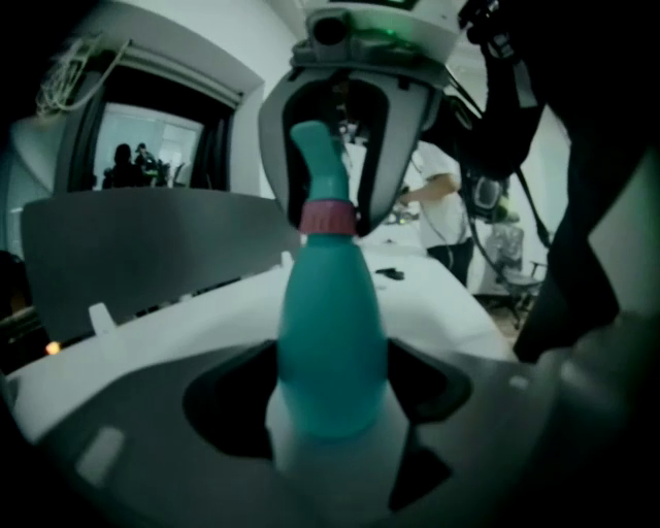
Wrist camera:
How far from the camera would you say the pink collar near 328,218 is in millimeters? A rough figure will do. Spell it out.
sixty-eight millimetres
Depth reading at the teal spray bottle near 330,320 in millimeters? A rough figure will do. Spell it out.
sixty-four millimetres
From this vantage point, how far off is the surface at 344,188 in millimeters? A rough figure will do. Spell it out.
sixty-nine millimetres
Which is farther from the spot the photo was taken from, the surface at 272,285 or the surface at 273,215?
the surface at 273,215
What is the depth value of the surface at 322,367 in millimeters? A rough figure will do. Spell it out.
seventy-one millimetres
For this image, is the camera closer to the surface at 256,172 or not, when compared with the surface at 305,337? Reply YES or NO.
NO
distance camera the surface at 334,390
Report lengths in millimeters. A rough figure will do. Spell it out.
sixty-eight millimetres
